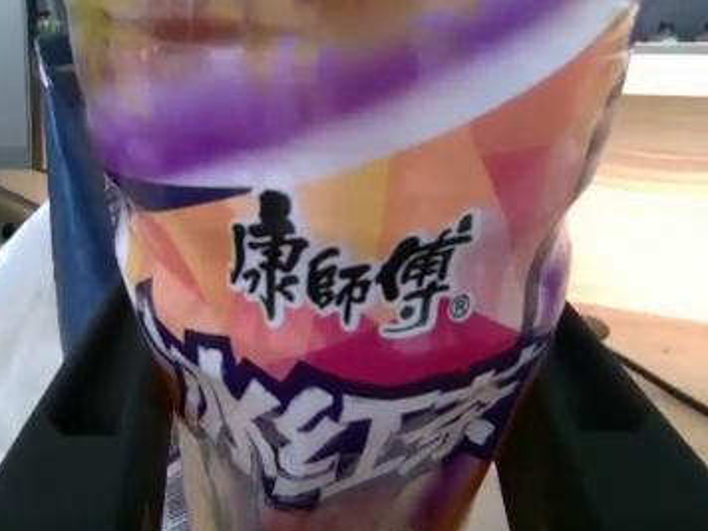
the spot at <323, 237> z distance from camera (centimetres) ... 6.5
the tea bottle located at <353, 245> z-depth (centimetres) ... 6.6
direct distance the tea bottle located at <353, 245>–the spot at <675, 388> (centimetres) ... 40.3
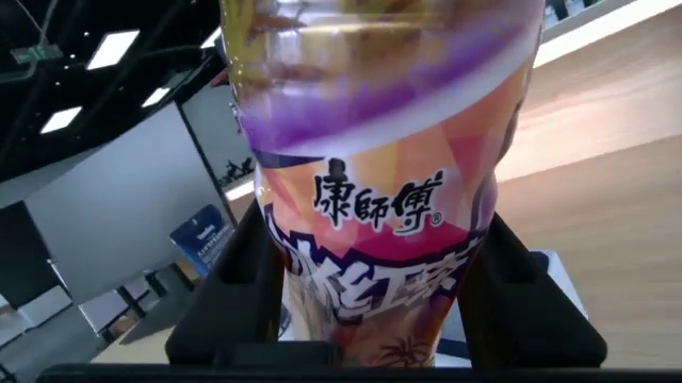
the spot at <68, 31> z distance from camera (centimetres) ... 304.5
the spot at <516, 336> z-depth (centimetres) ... 6.9
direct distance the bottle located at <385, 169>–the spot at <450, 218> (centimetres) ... 2.0
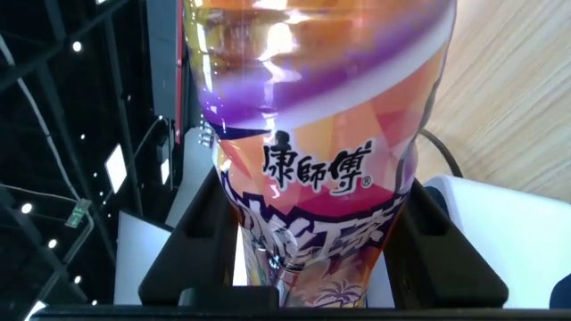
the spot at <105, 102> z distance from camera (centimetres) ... 346.2
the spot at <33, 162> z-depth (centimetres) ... 277.9
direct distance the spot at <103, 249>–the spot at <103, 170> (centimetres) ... 110.9
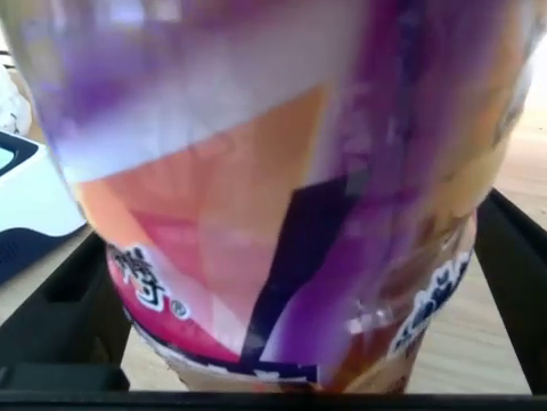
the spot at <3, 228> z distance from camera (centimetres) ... 23.1
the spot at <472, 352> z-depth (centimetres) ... 18.0
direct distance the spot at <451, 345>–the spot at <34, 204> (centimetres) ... 26.0
